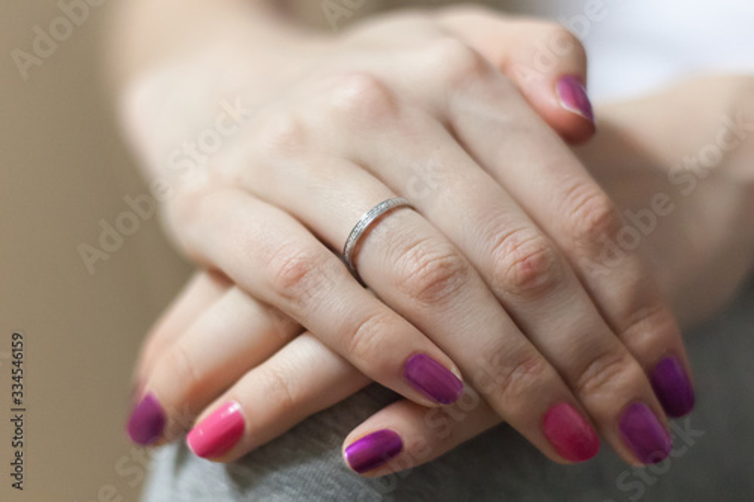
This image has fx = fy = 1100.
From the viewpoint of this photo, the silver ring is 0.242 m away.
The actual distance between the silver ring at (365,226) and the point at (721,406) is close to 0.096 m.
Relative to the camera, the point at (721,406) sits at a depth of 0.259 m.
